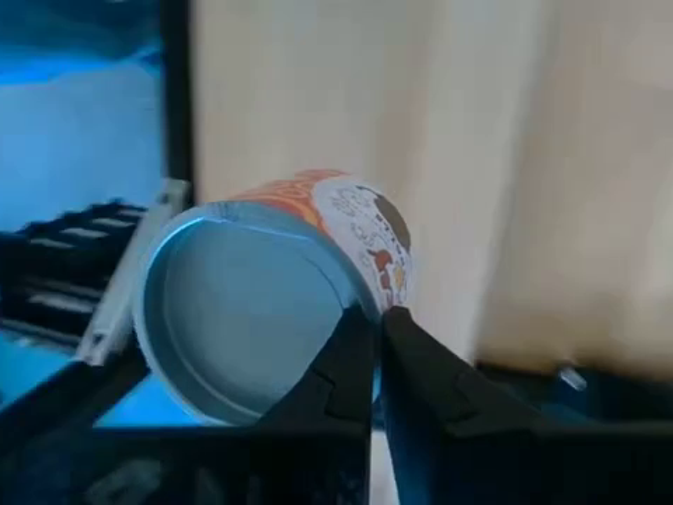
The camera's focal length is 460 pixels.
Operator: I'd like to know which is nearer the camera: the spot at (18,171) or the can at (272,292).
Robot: The can at (272,292).
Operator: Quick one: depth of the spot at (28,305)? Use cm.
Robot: Approximately 42.6 cm.
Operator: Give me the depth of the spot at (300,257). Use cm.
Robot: Approximately 11.6 cm.
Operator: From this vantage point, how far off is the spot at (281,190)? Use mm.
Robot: Approximately 118 mm.
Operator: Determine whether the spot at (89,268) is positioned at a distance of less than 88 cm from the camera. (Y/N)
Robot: Y.
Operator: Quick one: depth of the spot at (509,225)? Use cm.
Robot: Approximately 31.3 cm.
